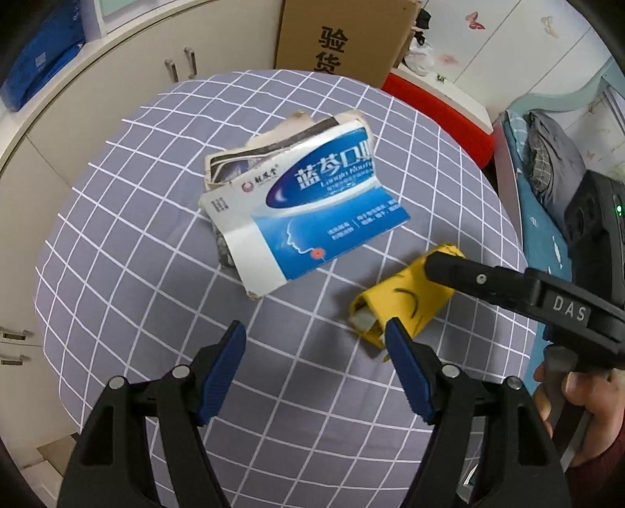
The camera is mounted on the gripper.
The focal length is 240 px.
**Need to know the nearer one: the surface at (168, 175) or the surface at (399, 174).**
surface at (168, 175)

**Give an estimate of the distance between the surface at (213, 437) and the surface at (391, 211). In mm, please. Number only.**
211

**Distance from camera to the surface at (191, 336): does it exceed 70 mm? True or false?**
true

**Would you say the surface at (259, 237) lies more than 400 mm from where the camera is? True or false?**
false

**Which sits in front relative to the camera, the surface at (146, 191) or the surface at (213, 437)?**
surface at (213, 437)

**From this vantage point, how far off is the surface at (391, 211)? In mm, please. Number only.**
157

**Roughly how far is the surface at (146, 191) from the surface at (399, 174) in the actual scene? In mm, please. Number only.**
248

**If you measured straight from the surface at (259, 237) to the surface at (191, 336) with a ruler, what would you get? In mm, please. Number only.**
88

